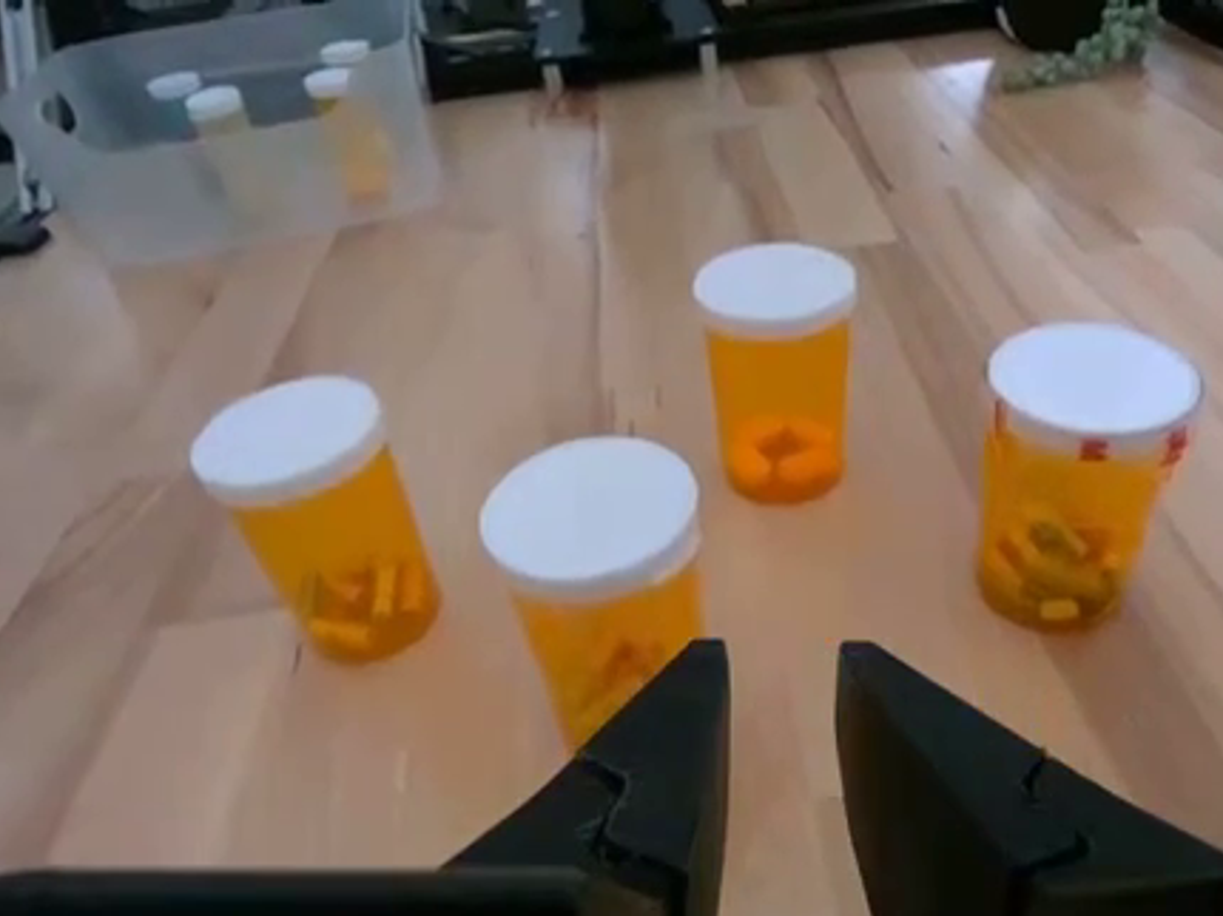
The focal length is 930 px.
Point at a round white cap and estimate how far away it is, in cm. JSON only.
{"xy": [777, 288], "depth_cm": 25.1}
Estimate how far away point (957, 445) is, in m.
0.299
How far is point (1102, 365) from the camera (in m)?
0.208
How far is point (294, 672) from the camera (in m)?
0.245
